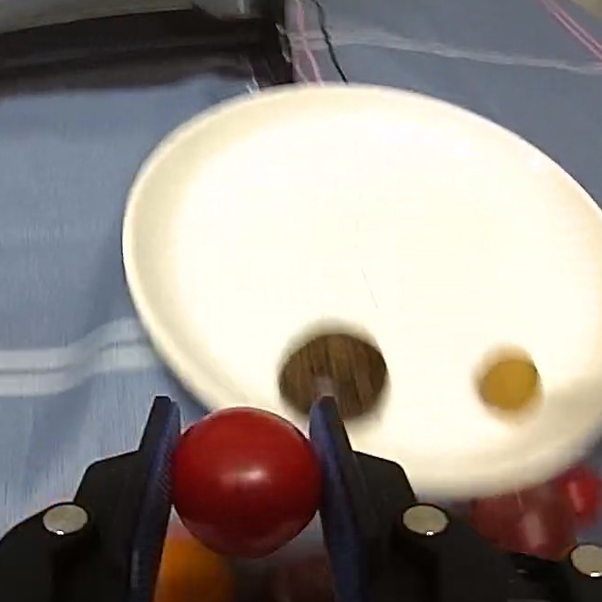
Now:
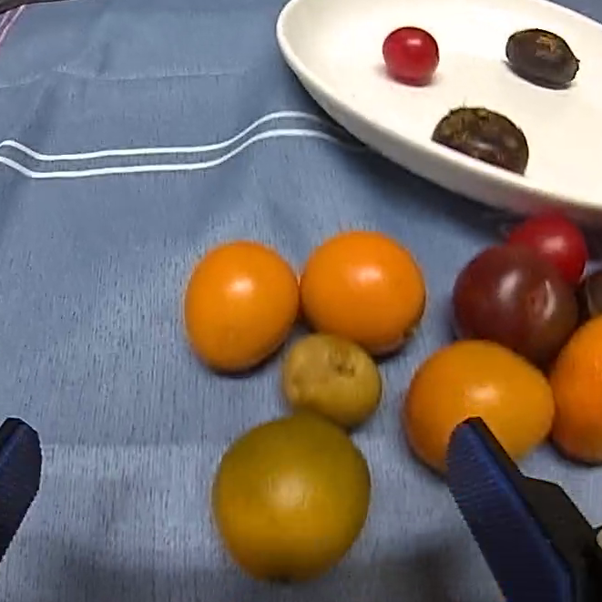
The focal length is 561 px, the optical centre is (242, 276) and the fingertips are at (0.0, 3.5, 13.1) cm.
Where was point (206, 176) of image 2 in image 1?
[48, 409]
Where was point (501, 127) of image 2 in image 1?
[356, 360]
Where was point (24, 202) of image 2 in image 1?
out of view
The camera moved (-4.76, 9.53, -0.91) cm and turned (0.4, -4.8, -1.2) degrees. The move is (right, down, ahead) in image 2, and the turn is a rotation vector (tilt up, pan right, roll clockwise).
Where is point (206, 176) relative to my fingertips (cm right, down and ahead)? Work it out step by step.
In image 1: (48, 409)
Lens distortion: significant, but it mostly cancels in the depth
With the camera's turn undone = (48, 409) rotated by (-0.4, 4.8, 1.2) degrees = (96, 406)
Parallax in y = 406 - 176 = 230 px
Pixels from centre = 406 - 276 = 130 px
Depth = (focal length * move down - pixels from centre * move ahead) / parallax = (561 * 9.53 - 130 * (-0.91)) / 230 = (5346.33 - (-118.3)) / 230 = 5464.63 / 230 = 23.8 cm
Right of the camera = (x - centre x) * depth / focal length = (206 - 242) * 23.8 / 561 = -1.5 cm
Down from the camera = (y - centre y) * depth / focal length = (176 - 276) * 23.8 / 561 = -4.2 cm
Offset = (right, down, depth) - fingertips = (-1.5, -4.2, 23.8) - (0.0, 3.5, 13.1) = (-1.5, -7.7, 10.7) cm
Is that point where the fingertips would close? no
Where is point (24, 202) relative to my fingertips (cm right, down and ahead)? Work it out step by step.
In image 1: out of view, so can't triangulate
Estimated depth: about 22.6 cm
Right of the camera: about -9.4 cm
Down from the camera: about -3.2 cm
Offset = (right, down, depth) - fingertips = (-9.4, -3.2, 22.6) - (0.0, 3.5, 13.1) = (-9.4, -6.7, 9.5) cm
Is that point where the fingertips would close? no
